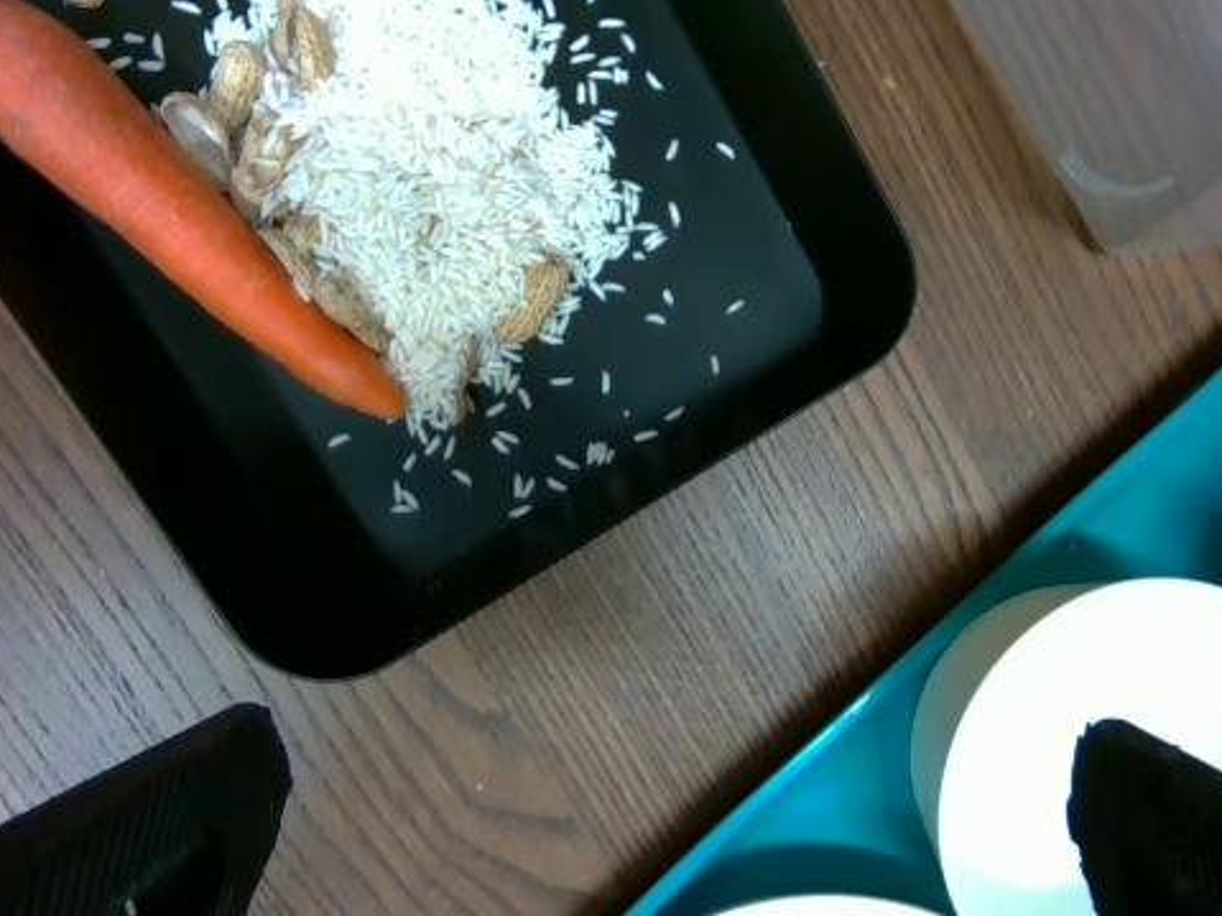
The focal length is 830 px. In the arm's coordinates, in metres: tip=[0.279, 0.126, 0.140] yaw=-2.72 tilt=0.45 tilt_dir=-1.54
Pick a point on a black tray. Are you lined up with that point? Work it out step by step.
Black tray: pixel (340, 580)
Going straight down, the gripper lands at: (586, 553)
Offset right in the picture ≈ -0.067 m
Offset up in the picture ≈ -0.006 m
Picture right, in the arm's axes = (cos(yaw), sin(yaw)) = (cos(-2.72), sin(-2.72)) = (-0.912, -0.409)
Picture up, in the arm's axes = (-sin(yaw), cos(yaw)) = (0.409, -0.912)
Move = offset right × picture right + offset up × picture up = -0.067 × (-0.912, -0.409) + (-0.006) × (0.409, -0.912) = (0.059, 0.033) m
Target = tip + move = (0.279, 0.126) + (0.059, 0.033) = (0.338, 0.159) m
Distance to move = √(0.059² + 0.033²) = 0.068 m
Lined up (within 0.02 m)? 0.068 ≥ 0.02, so no
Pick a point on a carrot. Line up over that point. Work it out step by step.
Carrot: pixel (19, 70)
Going straight down, the gripper lands at: (586, 553)
Offset right in the picture ≈ -0.127 m
Offset up in the picture ≈ 0.114 m
Picture right, in the arm's axes = (cos(yaw), sin(yaw)) = (cos(-2.72), sin(-2.72)) = (-0.912, -0.409)
Picture up, in the arm's axes = (-sin(yaw), cos(yaw)) = (0.409, -0.912)
Move = offset right × picture right + offset up × picture up = -0.127 × (-0.912, -0.409) + 0.114 × (0.409, -0.912) = (0.162, -0.052) m
Target = tip + move = (0.279, 0.126) + (0.162, -0.052) = (0.441, 0.074) m
Distance to move = √(0.162² + (-0.052)²) = 0.170 m
Already lined up (within 0.02 m)? 0.170 ≥ 0.02, so no
